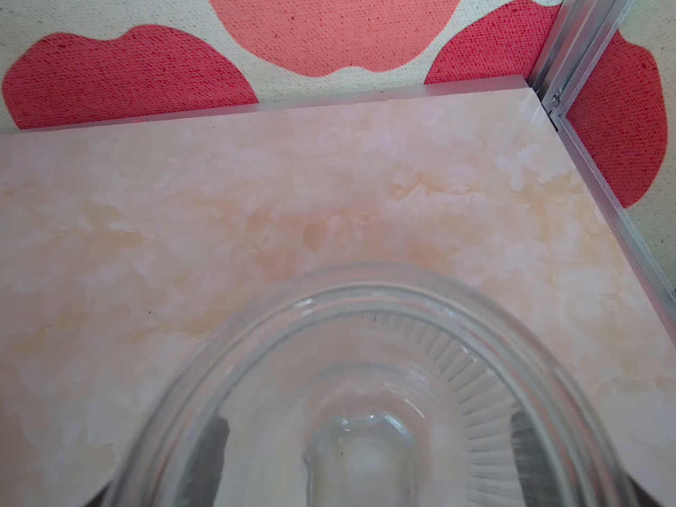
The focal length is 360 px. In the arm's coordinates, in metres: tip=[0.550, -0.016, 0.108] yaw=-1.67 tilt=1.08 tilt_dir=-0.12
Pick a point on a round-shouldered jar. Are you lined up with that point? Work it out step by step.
Round-shouldered jar: at (377, 343)
Where the gripper would land if it went straight down: (357, 443)
Error right in the image ≈ 0.010 m
Error up in the image ≈ 0.043 m
Image right, in the arm's axes = (cos(yaw), sin(yaw)) = (cos(-1.67), sin(-1.67)) = (-0.099, -0.995)
Image up, in the arm's axes = (-sin(yaw), cos(yaw)) = (0.995, -0.099)
Move = error right × image right + error up × image up = 0.010 × (-0.099, -0.995) + 0.043 × (0.995, -0.099) = (0.042, -0.014) m
Goal = tip + move = (0.550, -0.016) + (0.042, -0.014) = (0.592, -0.030) m
Distance to move = √(0.042² + (-0.014)²) = 0.044 m
Lined up (within 0.02 m)? 0.044 ≥ 0.02, so no
